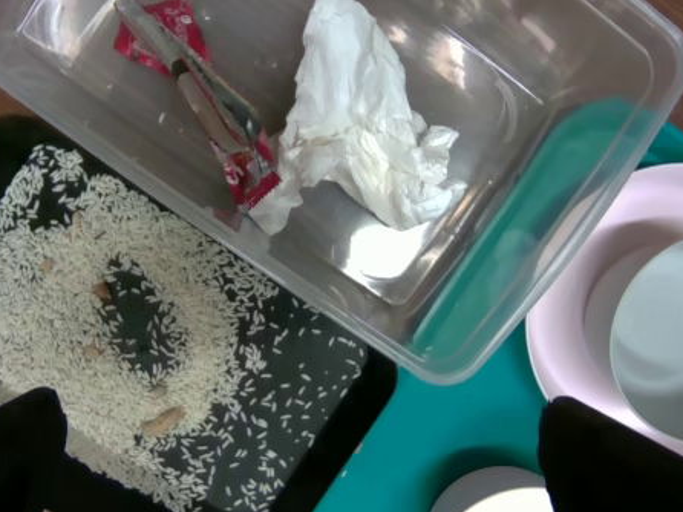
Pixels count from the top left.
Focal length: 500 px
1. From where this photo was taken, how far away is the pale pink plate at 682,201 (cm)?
30.7 centimeters.
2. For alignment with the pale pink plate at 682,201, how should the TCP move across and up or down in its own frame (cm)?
23.5 centimeters to the right and 4.1 centimeters down.
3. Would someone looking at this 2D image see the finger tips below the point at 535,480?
No.
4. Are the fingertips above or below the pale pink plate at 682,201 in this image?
Below.
